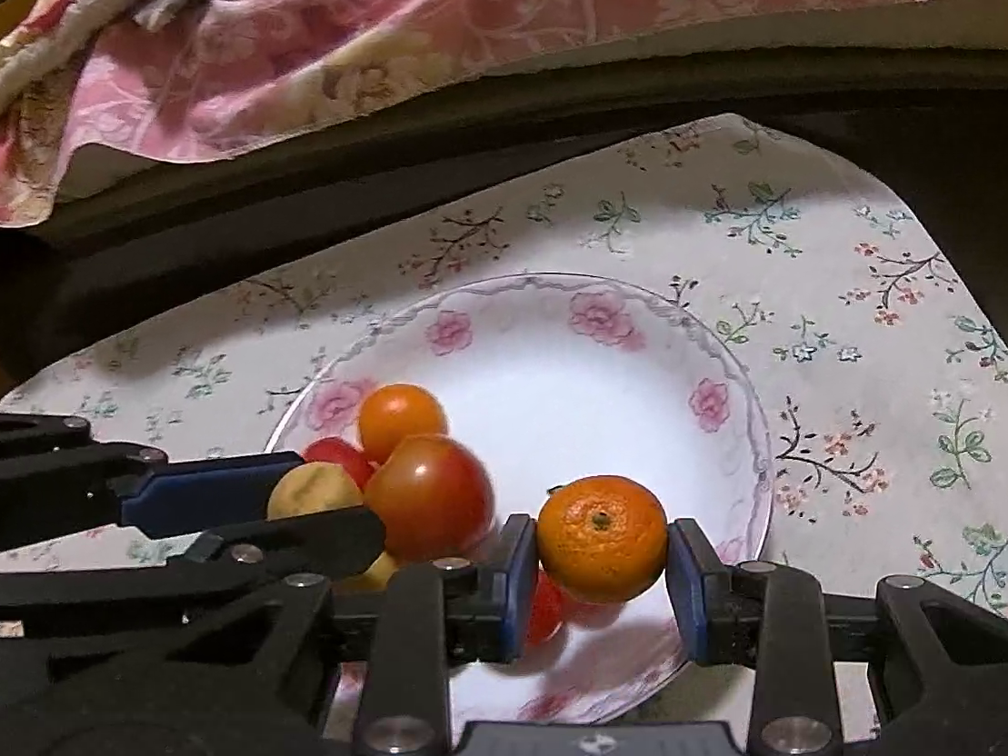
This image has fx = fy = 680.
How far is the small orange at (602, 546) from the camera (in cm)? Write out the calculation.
Actual size ≈ 2.8 cm
Opposite edges: (602, 475), (602, 605)
Apparent size = 605 - 475 = 130 px
Depth = focal length · actual size / apparent size = 680 · 2.8 / 130 = 14.6 cm
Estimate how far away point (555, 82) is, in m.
0.322
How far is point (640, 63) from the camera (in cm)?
32.0
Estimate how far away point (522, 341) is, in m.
0.277
